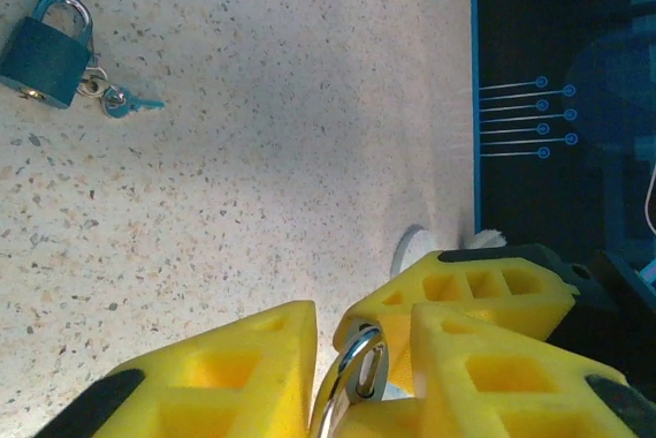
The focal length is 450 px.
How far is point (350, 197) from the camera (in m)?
0.36
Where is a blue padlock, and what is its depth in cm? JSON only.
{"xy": [43, 63], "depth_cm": 15.8}
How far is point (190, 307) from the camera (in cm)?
22.1
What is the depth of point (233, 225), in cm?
24.8
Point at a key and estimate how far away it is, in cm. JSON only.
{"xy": [117, 99], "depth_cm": 18.8}
